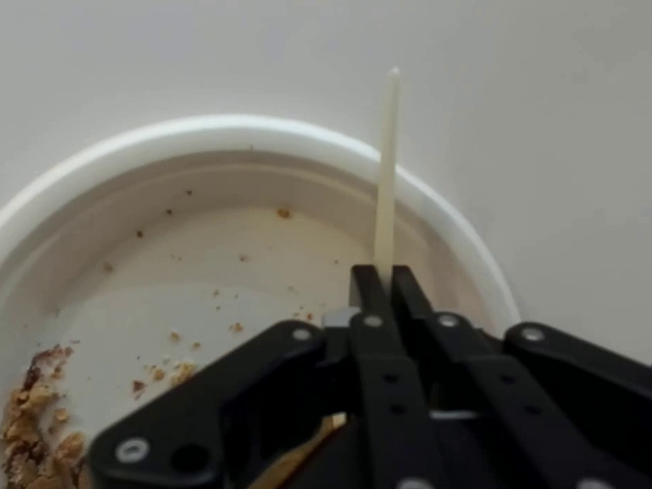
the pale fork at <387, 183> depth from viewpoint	0.18m
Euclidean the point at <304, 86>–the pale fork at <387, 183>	0.05m
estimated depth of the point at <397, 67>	0.20m
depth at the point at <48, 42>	0.18m
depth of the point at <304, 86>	0.20m
